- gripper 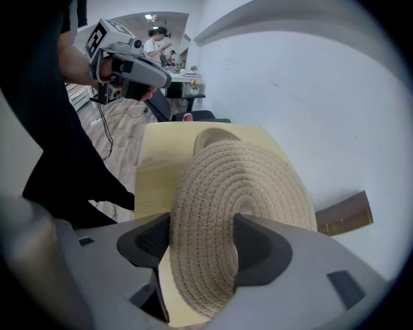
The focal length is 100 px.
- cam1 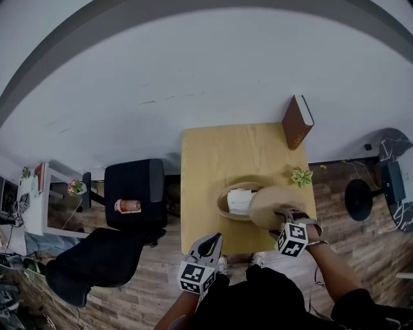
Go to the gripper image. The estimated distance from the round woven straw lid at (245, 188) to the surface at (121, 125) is 1866 millimeters.
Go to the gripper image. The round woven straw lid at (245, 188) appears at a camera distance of 104 millimeters.
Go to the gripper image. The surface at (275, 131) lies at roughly 442 millimeters from the camera.
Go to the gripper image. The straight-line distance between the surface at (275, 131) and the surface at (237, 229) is 552 millimeters.
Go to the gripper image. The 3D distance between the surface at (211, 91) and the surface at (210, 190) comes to 1334 millimeters.
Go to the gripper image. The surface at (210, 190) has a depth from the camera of 100 millimeters.
